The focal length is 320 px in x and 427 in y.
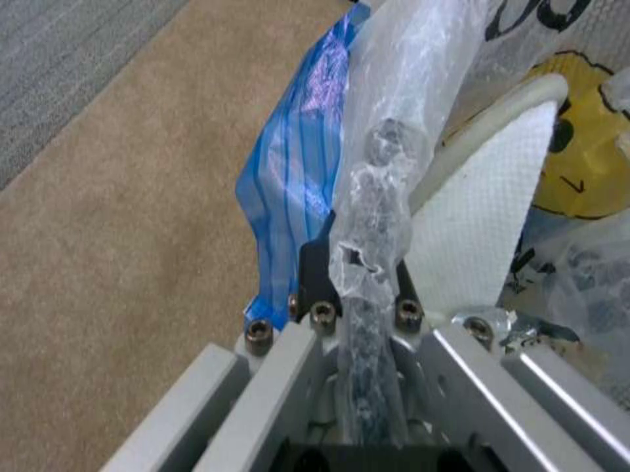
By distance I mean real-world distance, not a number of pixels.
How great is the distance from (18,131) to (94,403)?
34.1 cm

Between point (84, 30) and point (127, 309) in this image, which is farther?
point (84, 30)

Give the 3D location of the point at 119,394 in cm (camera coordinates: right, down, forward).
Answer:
(-22.7, 13.7, 36.9)

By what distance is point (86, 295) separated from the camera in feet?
1.315

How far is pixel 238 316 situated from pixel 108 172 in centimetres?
25.8

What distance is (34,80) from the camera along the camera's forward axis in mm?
515

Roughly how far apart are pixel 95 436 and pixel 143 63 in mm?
474

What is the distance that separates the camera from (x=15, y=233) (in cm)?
40.8

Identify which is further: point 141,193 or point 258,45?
point 258,45

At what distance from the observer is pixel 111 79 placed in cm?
55.0

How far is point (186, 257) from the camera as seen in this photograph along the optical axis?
0.453 metres

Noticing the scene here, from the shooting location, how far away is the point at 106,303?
0.403 metres

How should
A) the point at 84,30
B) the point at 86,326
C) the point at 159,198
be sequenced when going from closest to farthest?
the point at 86,326
the point at 159,198
the point at 84,30

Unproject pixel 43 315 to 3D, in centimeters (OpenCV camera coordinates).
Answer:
(-32.6, 7.0, 37.9)

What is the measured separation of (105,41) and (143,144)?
213 millimetres

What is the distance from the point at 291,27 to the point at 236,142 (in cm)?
30.2

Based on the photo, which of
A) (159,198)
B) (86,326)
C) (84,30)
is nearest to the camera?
(86,326)

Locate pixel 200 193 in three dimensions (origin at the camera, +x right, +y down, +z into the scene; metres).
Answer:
(-0.177, -0.053, 0.497)

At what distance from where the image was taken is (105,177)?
469 mm

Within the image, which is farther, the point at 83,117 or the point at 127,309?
the point at 83,117

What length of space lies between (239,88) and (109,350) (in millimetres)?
402

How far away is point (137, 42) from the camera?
0.602 meters

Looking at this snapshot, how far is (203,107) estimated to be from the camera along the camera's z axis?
1.860ft
